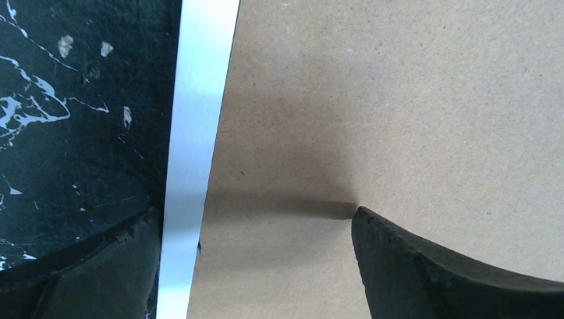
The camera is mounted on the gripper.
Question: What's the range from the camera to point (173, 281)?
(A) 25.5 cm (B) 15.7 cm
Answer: B

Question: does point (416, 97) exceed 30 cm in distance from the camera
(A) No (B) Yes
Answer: A

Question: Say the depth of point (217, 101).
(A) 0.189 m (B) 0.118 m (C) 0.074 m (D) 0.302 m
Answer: B

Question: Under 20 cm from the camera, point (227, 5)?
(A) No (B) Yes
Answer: B

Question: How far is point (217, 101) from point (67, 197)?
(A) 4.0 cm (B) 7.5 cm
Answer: B

